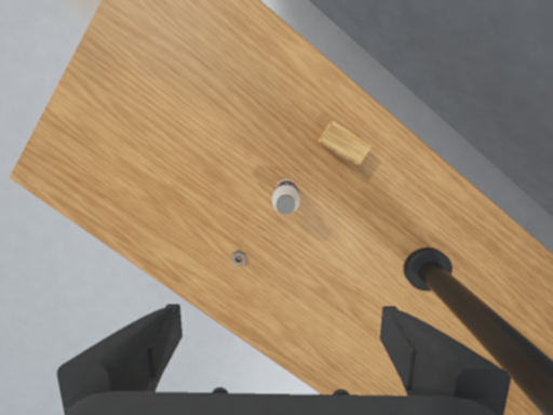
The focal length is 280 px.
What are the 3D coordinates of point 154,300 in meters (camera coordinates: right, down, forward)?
(-0.583, 0.448, 1.321)

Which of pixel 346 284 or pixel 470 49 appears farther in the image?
pixel 470 49

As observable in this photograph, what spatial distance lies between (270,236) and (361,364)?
37.3 cm

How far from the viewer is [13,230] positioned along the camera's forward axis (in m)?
1.269

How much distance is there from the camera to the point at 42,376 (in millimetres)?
1460

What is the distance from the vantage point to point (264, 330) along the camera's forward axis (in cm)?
62.6

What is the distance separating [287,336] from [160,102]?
1.840 ft

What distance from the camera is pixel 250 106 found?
515 mm

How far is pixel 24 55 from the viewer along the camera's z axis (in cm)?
108.9

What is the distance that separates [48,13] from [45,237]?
3.028ft

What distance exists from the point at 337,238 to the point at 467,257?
0.267m

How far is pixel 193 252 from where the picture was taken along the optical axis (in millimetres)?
589

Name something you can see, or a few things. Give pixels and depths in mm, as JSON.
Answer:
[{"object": "block", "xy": [345, 143], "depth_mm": 472}, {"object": "bottle", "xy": [285, 197], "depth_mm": 425}, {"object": "nut", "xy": [239, 260], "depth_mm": 583}]

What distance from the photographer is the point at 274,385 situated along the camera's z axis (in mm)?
1402

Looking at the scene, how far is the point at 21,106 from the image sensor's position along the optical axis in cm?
113.6

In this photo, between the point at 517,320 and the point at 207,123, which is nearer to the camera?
the point at 207,123

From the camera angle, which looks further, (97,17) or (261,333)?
(261,333)

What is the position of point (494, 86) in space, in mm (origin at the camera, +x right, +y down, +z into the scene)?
(561, -310, 710)
